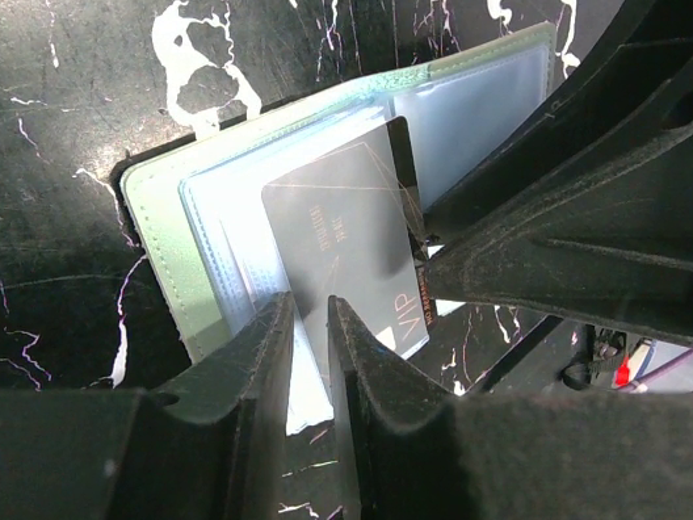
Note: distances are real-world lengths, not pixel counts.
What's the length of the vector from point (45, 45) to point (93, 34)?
About 0.010 m, straight-line.
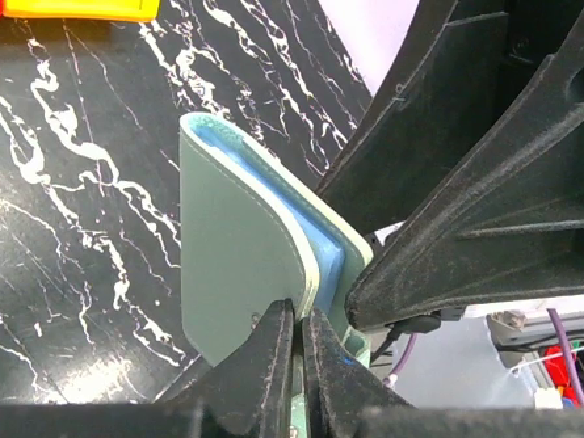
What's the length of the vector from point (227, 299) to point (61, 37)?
About 0.322 m, straight-line.
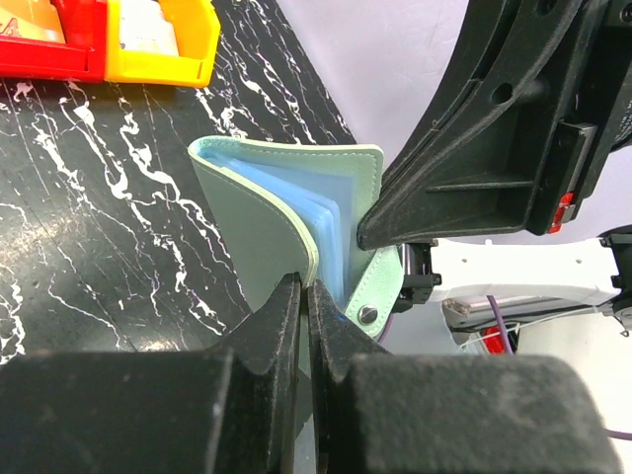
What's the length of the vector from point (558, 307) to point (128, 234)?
About 0.678 m, straight-line.
